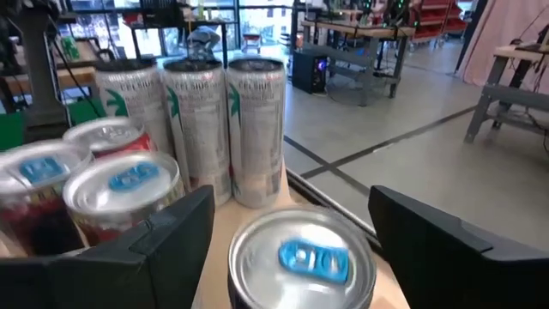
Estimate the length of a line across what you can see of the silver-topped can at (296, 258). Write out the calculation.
Physical size ≈ 6.2 cm
Edges: (228, 258), (371, 258)
Size in the image = 371 − 228 = 143 px
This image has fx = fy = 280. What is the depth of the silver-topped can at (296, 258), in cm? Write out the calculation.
Depth = focal length × physical size ÷ size in the image = 280 × 6.2 ÷ 143 = 12.1 cm
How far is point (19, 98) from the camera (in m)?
1.182
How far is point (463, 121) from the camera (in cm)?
286.9
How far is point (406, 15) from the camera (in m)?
3.237
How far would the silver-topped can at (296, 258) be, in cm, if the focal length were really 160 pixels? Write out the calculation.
Depth = focal length × physical size ÷ size in the image = 160 × 6.2 ÷ 143 = 6.9 cm
